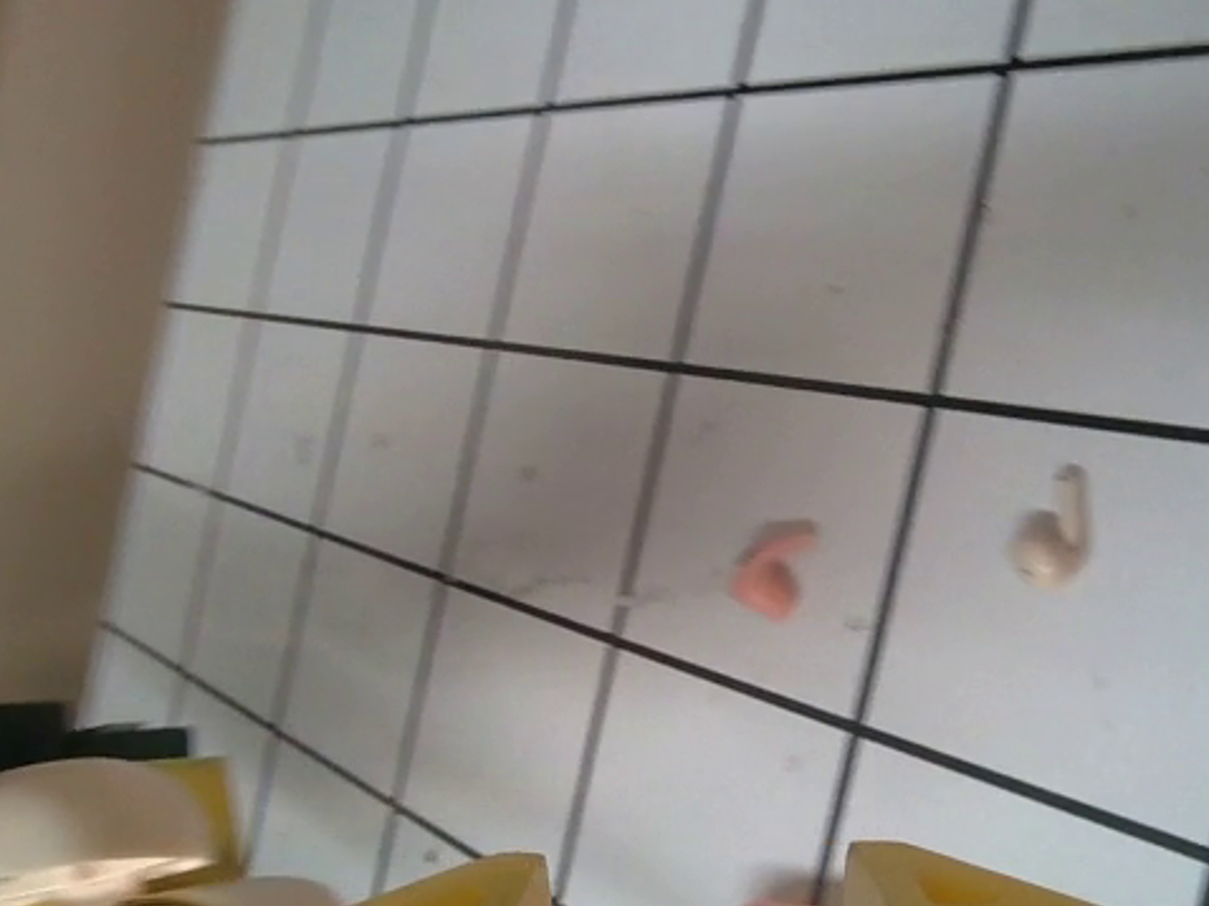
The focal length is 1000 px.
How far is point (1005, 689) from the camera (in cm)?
27.4
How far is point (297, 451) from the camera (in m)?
0.502
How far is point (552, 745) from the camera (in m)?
0.375
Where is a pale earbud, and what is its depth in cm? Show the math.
Pixel: (1053, 535)
Opposite edges: (1027, 577), (1086, 498)
Size in the image = sqrt((1086 - 1027)^2 + (577 - 498)^2) = 99 px
Actual size: about 2.6 cm
Depth = focal length * actual size / size in the image = 1000 * 2.6 / 99 = 26.3 cm
